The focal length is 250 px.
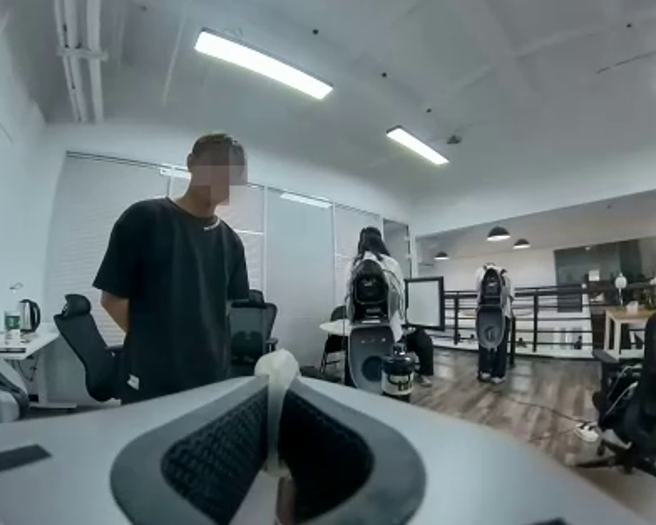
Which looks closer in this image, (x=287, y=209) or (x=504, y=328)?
(x=504, y=328)

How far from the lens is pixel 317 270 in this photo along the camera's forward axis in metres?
3.281

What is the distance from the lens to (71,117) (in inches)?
58.67

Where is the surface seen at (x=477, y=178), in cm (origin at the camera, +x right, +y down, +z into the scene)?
(267.4, -145.0, 414.3)

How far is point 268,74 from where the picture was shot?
5.674 feet

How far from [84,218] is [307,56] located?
9.426 feet

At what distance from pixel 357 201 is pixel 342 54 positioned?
2094 millimetres

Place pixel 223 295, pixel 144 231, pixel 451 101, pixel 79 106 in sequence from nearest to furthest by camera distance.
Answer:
1. pixel 144 231
2. pixel 223 295
3. pixel 79 106
4. pixel 451 101

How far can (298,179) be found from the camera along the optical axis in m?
3.247

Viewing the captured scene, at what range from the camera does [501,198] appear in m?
3.874

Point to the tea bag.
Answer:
(276,373)

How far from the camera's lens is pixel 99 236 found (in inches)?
67.95

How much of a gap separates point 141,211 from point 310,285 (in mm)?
2677

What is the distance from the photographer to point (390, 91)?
2.979 m

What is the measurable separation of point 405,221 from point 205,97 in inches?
154.70

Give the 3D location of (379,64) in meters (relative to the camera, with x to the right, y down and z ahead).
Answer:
(0.684, -2.318, 2.550)

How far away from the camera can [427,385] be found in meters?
2.781

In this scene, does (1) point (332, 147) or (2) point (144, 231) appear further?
(1) point (332, 147)
